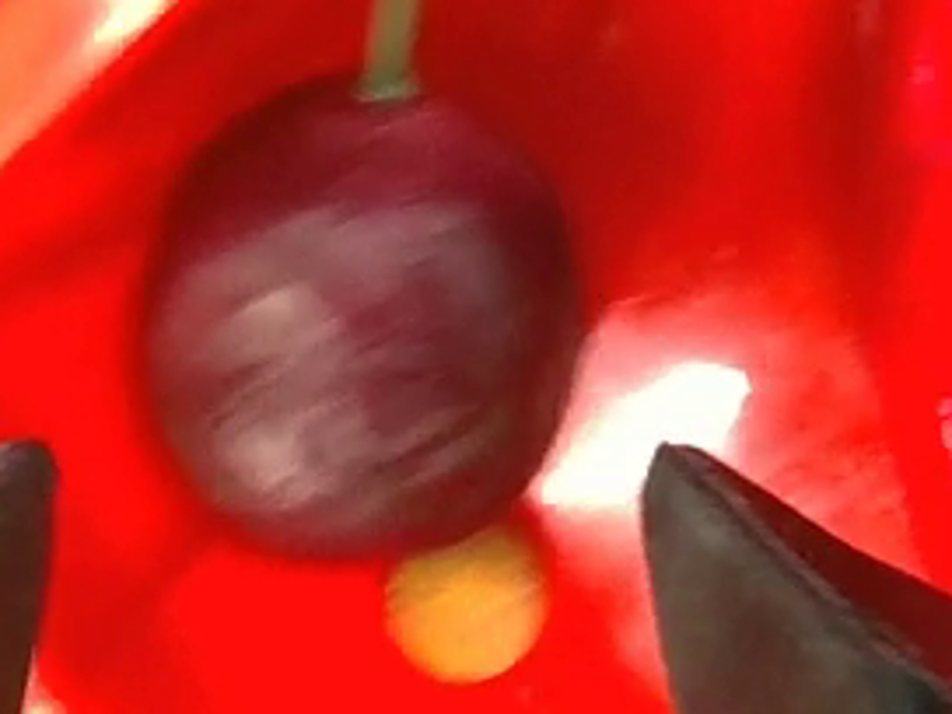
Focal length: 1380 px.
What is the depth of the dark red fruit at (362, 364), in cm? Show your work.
True size ≈ 5.5 cm
Opposite edges: (362, 89), (362, 558)
Size in pixels = 558 - 89 = 469 px
Depth = focal length × true size / size in pixels = 1380 × 5.5 / 469 = 16.2 cm
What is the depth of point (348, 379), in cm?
15.1
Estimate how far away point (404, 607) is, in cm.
19.7
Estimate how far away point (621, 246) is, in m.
0.190
